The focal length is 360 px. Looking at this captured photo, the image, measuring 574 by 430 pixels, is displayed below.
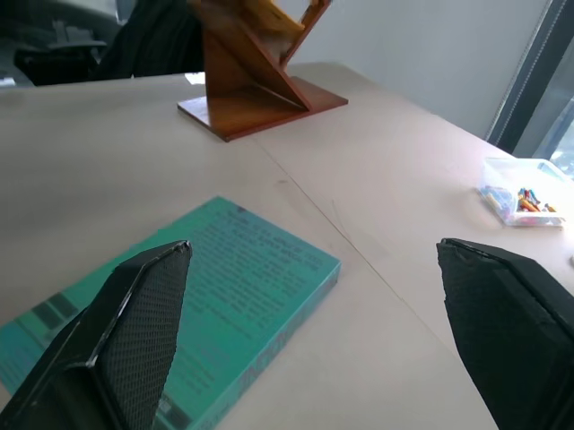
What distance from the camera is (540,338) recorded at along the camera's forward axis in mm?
61

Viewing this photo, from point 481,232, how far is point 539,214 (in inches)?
2.84

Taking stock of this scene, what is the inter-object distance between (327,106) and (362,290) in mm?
433

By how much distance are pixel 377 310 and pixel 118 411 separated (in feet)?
0.93

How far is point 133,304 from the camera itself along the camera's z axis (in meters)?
0.07

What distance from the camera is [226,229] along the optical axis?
349 millimetres

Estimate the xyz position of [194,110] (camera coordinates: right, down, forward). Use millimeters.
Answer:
(-154, -183, 611)

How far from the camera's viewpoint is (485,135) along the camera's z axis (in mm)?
812

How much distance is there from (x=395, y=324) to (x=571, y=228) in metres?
0.29

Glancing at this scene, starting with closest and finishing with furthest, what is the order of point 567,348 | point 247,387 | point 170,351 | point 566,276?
point 567,348 < point 170,351 < point 247,387 < point 566,276

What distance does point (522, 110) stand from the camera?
763 mm

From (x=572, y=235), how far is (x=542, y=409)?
0.47 m

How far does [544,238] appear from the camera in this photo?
0.41 metres

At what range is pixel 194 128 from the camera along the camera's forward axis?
0.58m

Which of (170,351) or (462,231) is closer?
(170,351)

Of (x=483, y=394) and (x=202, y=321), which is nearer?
(x=483, y=394)

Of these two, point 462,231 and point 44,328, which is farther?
point 462,231

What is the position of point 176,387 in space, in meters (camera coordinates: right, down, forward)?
(-0.070, 0.113, 0.231)

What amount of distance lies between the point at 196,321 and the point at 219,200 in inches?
5.87

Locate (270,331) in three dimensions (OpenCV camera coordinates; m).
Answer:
(-0.009, 0.087, 0.264)

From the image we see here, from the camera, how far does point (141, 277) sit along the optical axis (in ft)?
0.24

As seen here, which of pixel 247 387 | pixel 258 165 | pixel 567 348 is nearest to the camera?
pixel 567 348

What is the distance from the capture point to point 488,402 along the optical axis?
74 mm
